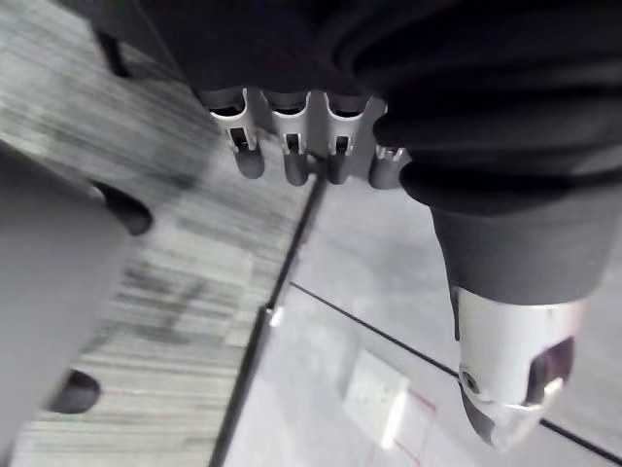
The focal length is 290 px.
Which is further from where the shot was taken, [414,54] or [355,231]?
[355,231]

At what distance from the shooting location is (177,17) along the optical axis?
0.069 metres

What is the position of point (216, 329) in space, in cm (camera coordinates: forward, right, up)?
(63.6, -22.9, -18.9)

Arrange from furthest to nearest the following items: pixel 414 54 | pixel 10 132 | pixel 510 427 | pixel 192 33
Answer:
pixel 10 132, pixel 510 427, pixel 192 33, pixel 414 54

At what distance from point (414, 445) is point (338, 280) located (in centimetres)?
25.3

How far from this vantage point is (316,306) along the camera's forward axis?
1.745 ft

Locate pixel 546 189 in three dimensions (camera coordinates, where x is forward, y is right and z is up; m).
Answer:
(0.050, 0.038, 0.009)

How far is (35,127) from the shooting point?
47.0cm

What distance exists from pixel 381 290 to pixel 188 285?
40.0 cm

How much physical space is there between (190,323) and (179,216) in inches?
8.73

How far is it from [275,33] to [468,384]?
0.119 m

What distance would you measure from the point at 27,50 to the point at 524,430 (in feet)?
2.436

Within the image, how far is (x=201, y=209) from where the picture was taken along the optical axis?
58.9 centimetres

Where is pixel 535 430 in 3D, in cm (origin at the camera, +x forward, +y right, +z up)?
(23.5, 17.1, -15.1)

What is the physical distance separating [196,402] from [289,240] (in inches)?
16.01

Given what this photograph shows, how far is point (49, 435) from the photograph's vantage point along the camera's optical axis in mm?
522

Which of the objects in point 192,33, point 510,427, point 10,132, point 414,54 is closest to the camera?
point 414,54

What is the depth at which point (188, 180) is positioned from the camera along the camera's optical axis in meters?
0.571

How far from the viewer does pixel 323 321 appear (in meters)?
0.502

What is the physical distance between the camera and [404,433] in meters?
0.324

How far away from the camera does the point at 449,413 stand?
0.294 meters

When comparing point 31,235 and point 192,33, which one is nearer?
point 192,33

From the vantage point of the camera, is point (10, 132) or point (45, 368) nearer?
point (45, 368)
